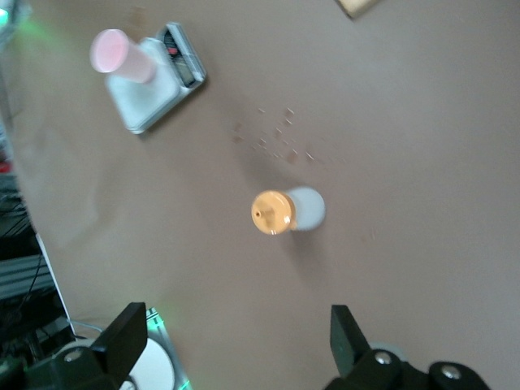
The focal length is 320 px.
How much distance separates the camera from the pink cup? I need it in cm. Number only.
54.3
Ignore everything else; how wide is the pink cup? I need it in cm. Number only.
6.3
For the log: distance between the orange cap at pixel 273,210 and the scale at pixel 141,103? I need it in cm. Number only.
40.9
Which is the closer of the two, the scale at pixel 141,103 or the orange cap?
orange cap
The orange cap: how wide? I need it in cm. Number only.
5.5
